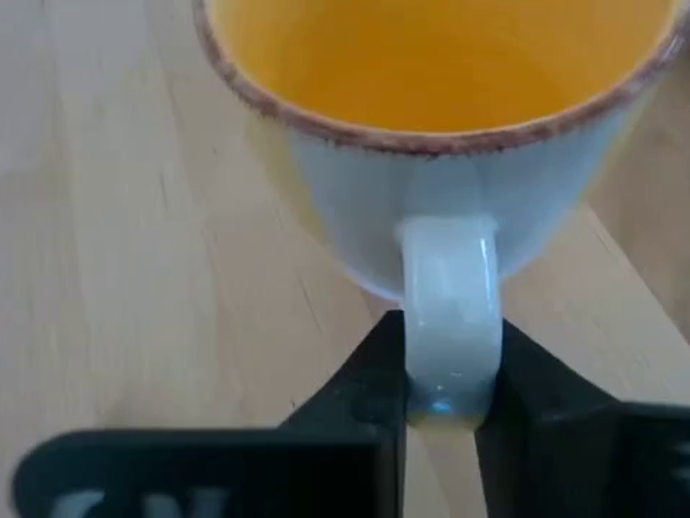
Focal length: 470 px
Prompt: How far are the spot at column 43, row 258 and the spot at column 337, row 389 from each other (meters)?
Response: roughly 0.166 m

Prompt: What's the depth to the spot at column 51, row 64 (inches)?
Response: roughly 9.5 in

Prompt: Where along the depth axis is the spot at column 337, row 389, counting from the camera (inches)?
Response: roughly 2.7 in

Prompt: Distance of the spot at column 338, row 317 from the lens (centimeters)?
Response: roughly 16.5 cm

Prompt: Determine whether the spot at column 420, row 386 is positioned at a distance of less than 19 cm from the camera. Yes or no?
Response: yes

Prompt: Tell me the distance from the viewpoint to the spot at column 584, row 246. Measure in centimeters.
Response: roughly 16.7 cm

